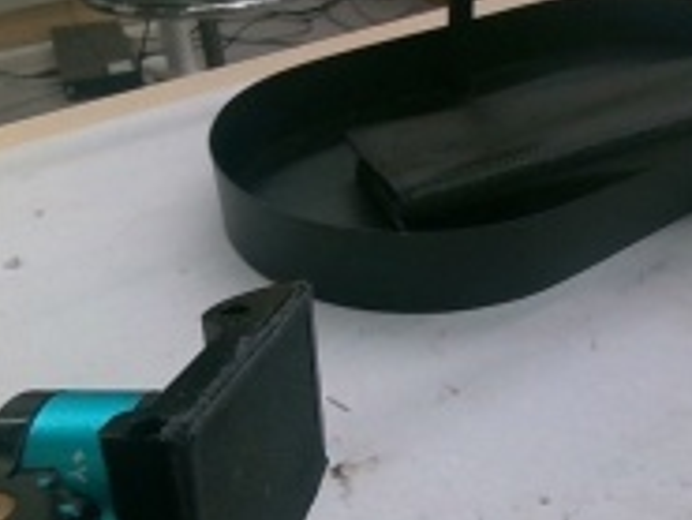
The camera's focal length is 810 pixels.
Tell me by how much pixel (x=267, y=106) is farther from the camera than pixel (x=454, y=132). Use cm. Digits only. -> 5.1
Please report the distance between the lens and pixel (x=671, y=158). Use cm. Digits only. -> 26.0
What's the distance to pixel (x=499, y=226) from the camera position (cm)? Digits only. -> 24.1
Report the depth value at pixel (x=334, y=346). Use cm. Digits only. -> 24.9
From this vantage point, how far off is pixel (x=581, y=256) (cm)? Digits only. -> 26.2
Pixel (x=499, y=405) is less than 9 cm from camera, true? -> No.
How far would I have to move to get from pixel (x=334, y=346) to pixel (x=499, y=405) in a straight line (cm)? Digits only. -> 5.6
